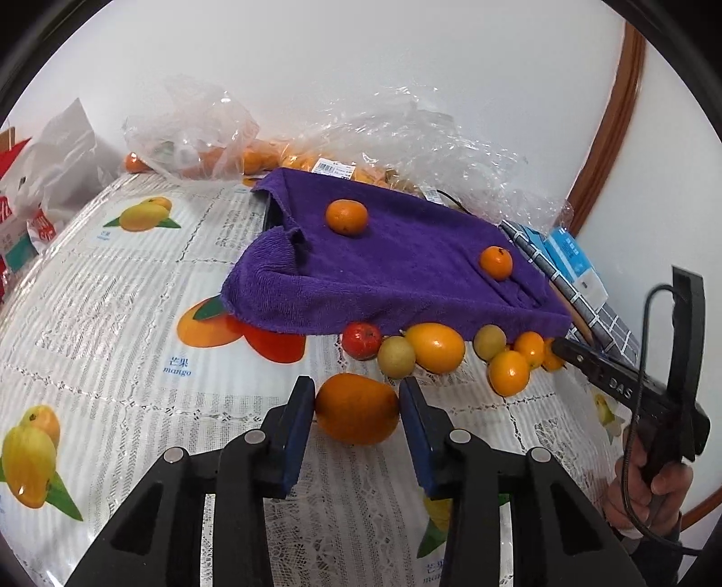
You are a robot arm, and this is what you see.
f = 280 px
**Tell me how far into the scene point column 445, row 379 sits, measured from the camera.
[A] 4.2 centimetres
[B] 18.2 centimetres
[C] 37.7 centimetres
[D] 8.7 centimetres**
B

**Any idea how far point column 528, row 276 is from point column 238, row 453?
[A] 36.0 centimetres
[B] 25.6 centimetres
[C] 50.6 centimetres**
A

**closer one? point column 532, row 291 / point column 238, row 453
[A] point column 238, row 453
[B] point column 532, row 291**
A

**Who's farther from the camera here, point column 286, row 509 or point column 327, row 248?
[A] point column 286, row 509
[B] point column 327, row 248**
B

**Looking at this photo, what's the depth of point column 539, row 459?
[A] 6.1 centimetres
[B] 8.7 centimetres**
A

**For this image, determine the depth of point column 528, row 276.
[A] 54.6 centimetres
[B] 30.6 centimetres**
B

**How far from point column 539, row 459 is point column 327, row 248?
[A] 21.9 centimetres
[B] 46.0 centimetres
[C] 10.5 centimetres
[D] 5.0 centimetres**
A

**dist point column 532, row 291 to point column 445, row 379?
[A] 9.6 centimetres
[B] 20.4 centimetres**
B

